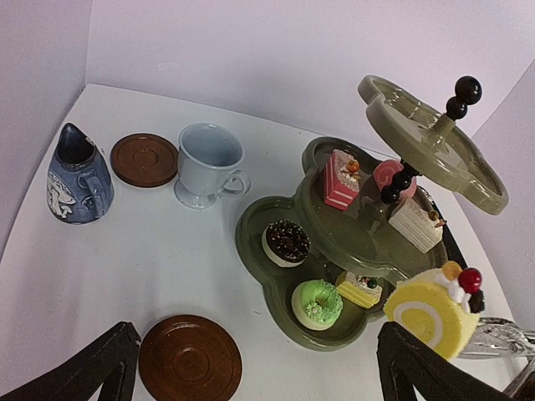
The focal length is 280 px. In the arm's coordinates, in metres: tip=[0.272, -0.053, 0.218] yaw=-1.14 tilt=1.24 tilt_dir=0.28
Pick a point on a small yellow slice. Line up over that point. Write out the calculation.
Small yellow slice: pixel (360, 291)
Where the gripper would land: (176, 383)
Gap right in the picture ~ 0.232 m
Gap up in the picture ~ 0.131 m
Picture right, in the arm's axes = (cos(yaw), sin(yaw)) = (cos(-1.14), sin(-1.14)) = (0.418, -0.909)
Picture up, in the arm's axes = (-sin(yaw), cos(yaw)) = (0.909, 0.418)
Move = gap right * picture right + gap up * picture up = 0.232 * (0.418, -0.909) + 0.131 * (0.909, 0.418) = (0.216, -0.156) m
New position = tip + move = (0.272, -0.053) + (0.216, -0.156) = (0.488, -0.209) m
Length of the move = sqrt(0.216**2 + (-0.156)**2) = 0.266 m
Lined up to begin with (within 0.02 m)? 0.266 >= 0.02, so no
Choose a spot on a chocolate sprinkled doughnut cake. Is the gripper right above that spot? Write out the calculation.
Chocolate sprinkled doughnut cake: pixel (286, 242)
Where the gripper would land: (176, 383)
Gap right in the picture ~ 0.119 m
Gap up in the picture ~ 0.191 m
Picture right, in the arm's axes = (cos(yaw), sin(yaw)) = (cos(-1.14), sin(-1.14)) = (0.418, -0.909)
Picture up, in the arm's axes = (-sin(yaw), cos(yaw)) = (0.909, 0.418)
Move = gap right * picture right + gap up * picture up = 0.119 * (0.418, -0.909) + 0.191 * (0.909, 0.418) = (0.223, -0.028) m
New position = tip + move = (0.272, -0.053) + (0.223, -0.028) = (0.495, -0.081) m
Length of the move = sqrt(0.223**2 + (-0.028)**2) = 0.225 m
Lined up (within 0.02 m)? 0.225 >= 0.02, so no
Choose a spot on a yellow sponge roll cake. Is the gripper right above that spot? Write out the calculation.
Yellow sponge roll cake: pixel (426, 311)
Where the gripper would land: (176, 383)
Gap right in the picture ~ 0.099 m
Gap up in the picture ~ 0.016 m
Picture right, in the arm's axes = (cos(yaw), sin(yaw)) = (cos(-1.14), sin(-1.14)) = (0.418, -0.909)
Picture up, in the arm's axes = (-sin(yaw), cos(yaw)) = (0.909, 0.418)
Move = gap right * picture right + gap up * picture up = 0.099 * (0.418, -0.909) + 0.016 * (0.909, 0.418) = (0.056, -0.083) m
New position = tip + move = (0.272, -0.053) + (0.056, -0.083) = (0.328, -0.136) m
Length of the move = sqrt(0.056**2 + (-0.083)**2) = 0.100 m
Lined up (within 0.02 m)? 0.100 >= 0.02, so no
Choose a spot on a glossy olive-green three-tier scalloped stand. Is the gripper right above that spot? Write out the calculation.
Glossy olive-green three-tier scalloped stand: pixel (248, 238)
Where the gripper would land: (176, 383)
Gap right in the picture ~ 0.072 m
Gap up in the picture ~ 0.199 m
Picture right, in the arm's axes = (cos(yaw), sin(yaw)) = (cos(-1.14), sin(-1.14)) = (0.418, -0.909)
Picture up, in the arm's axes = (-sin(yaw), cos(yaw)) = (0.909, 0.418)
Move = gap right * picture right + gap up * picture up = 0.072 * (0.418, -0.909) + 0.199 * (0.909, 0.418) = (0.211, 0.018) m
New position = tip + move = (0.272, -0.053) + (0.211, 0.018) = (0.483, -0.035) m
Length of the move = sqrt(0.211**2 + 0.018**2) = 0.212 m
Lined up (within 0.02 m)? 0.212 >= 0.02, so no
